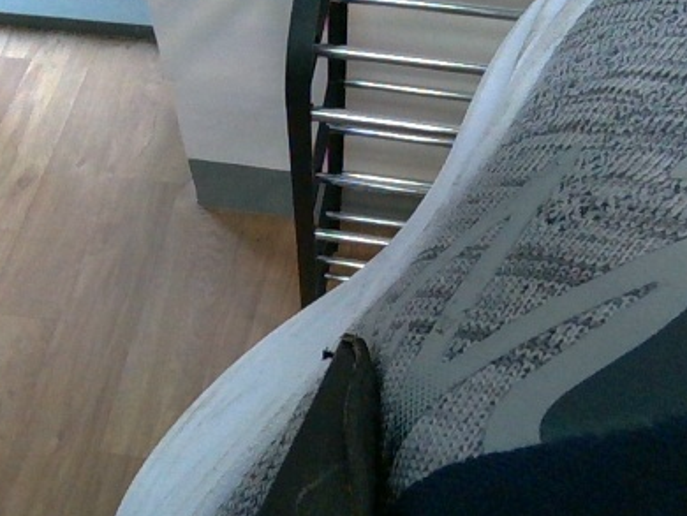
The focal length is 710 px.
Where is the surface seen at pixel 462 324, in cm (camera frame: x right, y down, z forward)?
(1.4, 0.8, 8.6)

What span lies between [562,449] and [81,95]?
1166 millimetres

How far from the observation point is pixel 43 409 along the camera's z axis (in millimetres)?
848

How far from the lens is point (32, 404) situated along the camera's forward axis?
0.851 metres

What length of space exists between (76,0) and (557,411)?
126.5 cm

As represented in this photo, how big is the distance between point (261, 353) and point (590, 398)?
0.095 metres

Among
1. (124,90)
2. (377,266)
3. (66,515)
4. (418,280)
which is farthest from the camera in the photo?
(124,90)

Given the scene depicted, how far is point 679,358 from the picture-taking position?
0.068 metres

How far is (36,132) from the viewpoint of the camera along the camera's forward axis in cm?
106.2

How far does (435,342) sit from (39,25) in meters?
1.258

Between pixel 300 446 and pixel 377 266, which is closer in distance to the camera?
pixel 300 446

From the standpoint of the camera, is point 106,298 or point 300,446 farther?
point 106,298

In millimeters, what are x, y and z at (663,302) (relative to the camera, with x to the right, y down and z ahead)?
(33, 5, 75)

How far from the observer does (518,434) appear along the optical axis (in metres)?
0.067

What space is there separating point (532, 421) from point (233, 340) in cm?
85.4

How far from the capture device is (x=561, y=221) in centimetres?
9.4

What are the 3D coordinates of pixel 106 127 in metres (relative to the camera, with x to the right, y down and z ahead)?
(-0.371, -0.204, 1.072)

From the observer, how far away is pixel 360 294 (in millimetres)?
152

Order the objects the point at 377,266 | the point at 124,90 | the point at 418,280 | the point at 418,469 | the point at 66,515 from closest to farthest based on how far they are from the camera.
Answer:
the point at 418,469
the point at 418,280
the point at 377,266
the point at 66,515
the point at 124,90

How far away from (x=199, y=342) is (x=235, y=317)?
2.17 inches

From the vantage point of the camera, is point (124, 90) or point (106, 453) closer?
point (106, 453)

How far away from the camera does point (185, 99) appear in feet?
2.404

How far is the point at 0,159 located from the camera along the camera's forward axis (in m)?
1.034
